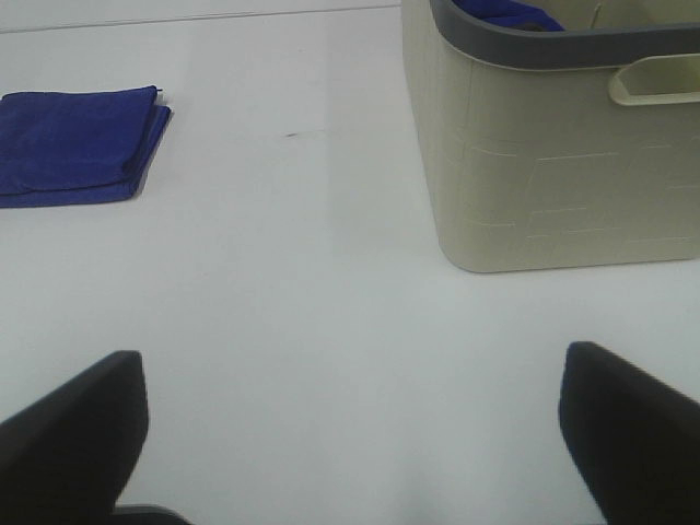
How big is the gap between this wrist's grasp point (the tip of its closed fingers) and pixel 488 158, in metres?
0.233

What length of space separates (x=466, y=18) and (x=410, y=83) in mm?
286

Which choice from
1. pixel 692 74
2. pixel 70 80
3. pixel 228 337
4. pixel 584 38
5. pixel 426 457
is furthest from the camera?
pixel 70 80

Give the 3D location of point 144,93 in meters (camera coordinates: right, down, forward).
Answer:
(-0.216, -0.158, 0.580)

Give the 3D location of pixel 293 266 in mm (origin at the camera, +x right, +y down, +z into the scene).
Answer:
(-46, 18, 446)

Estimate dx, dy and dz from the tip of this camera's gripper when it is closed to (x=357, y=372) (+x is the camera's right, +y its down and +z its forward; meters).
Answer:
(0.005, 0.059, 0.263)

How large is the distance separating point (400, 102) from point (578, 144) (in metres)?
0.288

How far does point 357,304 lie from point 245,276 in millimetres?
95

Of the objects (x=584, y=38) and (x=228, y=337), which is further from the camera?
(x=228, y=337)

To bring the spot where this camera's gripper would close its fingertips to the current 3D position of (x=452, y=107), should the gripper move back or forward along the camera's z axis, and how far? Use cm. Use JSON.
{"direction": "forward", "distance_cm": 19.6}

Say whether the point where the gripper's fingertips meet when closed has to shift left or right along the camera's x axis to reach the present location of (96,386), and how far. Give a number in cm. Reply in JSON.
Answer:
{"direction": "left", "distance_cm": 4.5}

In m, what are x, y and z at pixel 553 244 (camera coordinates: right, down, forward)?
(0.146, 0.001, 0.393)

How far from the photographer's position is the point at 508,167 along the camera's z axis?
32.6cm

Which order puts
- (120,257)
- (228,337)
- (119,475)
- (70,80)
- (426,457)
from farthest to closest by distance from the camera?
1. (70,80)
2. (120,257)
3. (228,337)
4. (426,457)
5. (119,475)

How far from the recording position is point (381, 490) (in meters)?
0.334

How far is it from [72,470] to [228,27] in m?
0.681

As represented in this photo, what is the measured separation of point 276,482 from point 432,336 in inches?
5.69

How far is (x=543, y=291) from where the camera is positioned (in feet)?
1.361

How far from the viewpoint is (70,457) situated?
90 mm

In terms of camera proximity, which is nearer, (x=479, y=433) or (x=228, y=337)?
(x=479, y=433)

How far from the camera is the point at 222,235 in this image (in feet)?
1.549

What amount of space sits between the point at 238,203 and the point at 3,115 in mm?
288

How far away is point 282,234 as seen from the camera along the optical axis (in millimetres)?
468

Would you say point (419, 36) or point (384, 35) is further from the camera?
point (384, 35)

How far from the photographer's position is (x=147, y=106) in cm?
56.6

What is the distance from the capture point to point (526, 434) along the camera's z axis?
1.145 ft

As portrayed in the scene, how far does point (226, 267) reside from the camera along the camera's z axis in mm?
450
